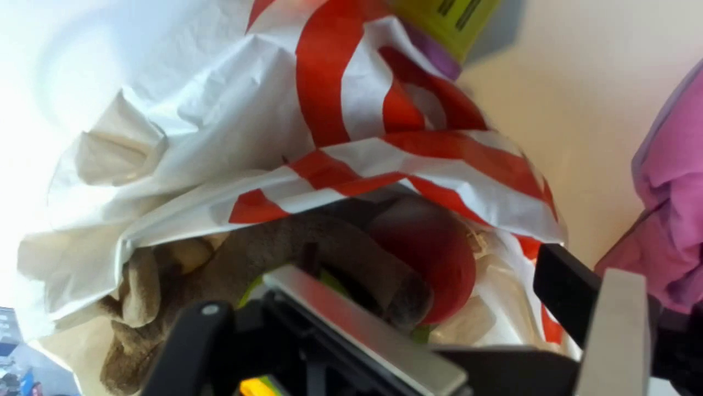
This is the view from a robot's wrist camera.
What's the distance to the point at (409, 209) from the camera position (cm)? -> 24.7 cm.
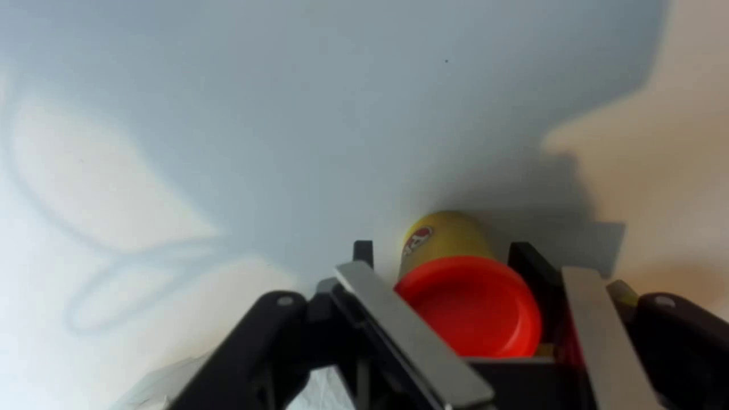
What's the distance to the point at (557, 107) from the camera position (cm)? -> 15.8 cm.
